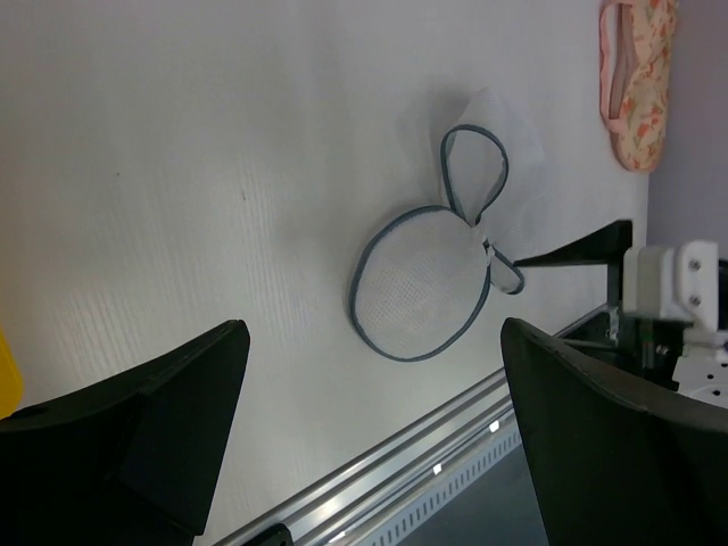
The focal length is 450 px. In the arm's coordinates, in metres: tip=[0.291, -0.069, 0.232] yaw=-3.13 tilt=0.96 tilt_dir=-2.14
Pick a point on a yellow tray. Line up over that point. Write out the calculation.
Yellow tray: pixel (11, 380)
Spot straight below the gripper: (192, 274)
Error right in the image: about -0.104 m
Error up in the image: about -0.039 m
Image right, in the arm's axes = (cos(yaw), sin(yaw)) = (cos(-3.13), sin(-3.13)) = (-1.000, -0.012)
Image up, in the arm's axes = (-sin(yaw), cos(yaw)) = (0.012, -1.000)
Move = error right * image right + error up * image up = -0.104 * (-1.000, -0.012) + (-0.039) * (0.012, -1.000) = (0.104, 0.040) m
Goal = tip + move = (0.291, -0.069) + (0.104, 0.040) = (0.395, -0.029) m
Distance to move = sqrt(0.104^2 + 0.040^2) = 0.111 m
Lined up already (within 0.02 m)? 0.111 >= 0.02, so no
